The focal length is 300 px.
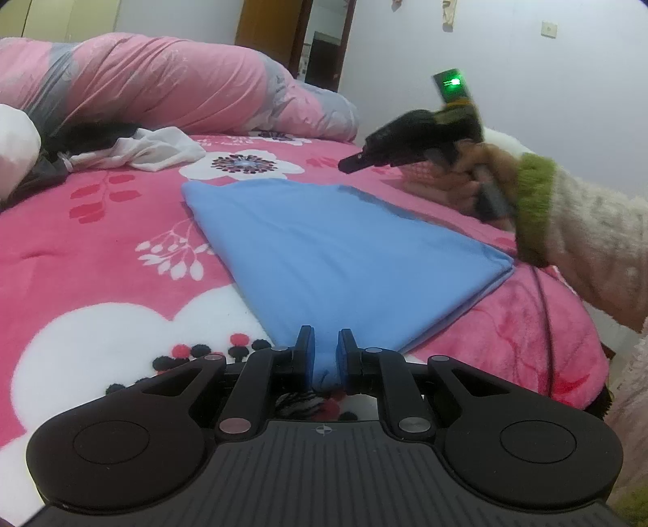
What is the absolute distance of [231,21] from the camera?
1780 mm

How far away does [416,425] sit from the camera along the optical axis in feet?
0.20

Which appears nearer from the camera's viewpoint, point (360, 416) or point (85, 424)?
point (85, 424)

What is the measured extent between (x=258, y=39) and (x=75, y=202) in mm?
2383

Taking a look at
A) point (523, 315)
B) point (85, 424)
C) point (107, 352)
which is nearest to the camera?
point (85, 424)

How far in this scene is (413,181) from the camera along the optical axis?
1.931ft

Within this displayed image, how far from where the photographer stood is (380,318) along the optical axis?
17.3 centimetres

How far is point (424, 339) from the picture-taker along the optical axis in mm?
173

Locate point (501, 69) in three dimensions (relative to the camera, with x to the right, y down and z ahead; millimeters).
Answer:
(878, -993, 1086)

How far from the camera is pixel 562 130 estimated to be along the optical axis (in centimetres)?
95.5

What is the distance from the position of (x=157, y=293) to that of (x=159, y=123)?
2.109ft

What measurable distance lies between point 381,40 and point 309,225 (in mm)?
2002

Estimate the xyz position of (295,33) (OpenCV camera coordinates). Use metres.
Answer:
(-0.272, -2.176, 2.194)

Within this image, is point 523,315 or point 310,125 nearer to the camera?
point 523,315

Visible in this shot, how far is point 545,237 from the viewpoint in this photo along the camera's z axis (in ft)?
0.89

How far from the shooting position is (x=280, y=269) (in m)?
0.21

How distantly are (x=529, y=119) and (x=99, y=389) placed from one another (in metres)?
1.62

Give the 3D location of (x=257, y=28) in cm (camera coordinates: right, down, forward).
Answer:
(-53.4, -190.2, 181.6)

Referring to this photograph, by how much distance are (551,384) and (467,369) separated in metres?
0.15

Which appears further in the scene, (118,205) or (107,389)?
(118,205)

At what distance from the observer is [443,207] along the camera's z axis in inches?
20.66

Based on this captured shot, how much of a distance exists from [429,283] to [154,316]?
7.10 inches

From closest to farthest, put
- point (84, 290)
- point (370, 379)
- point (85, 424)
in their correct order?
point (85, 424)
point (370, 379)
point (84, 290)
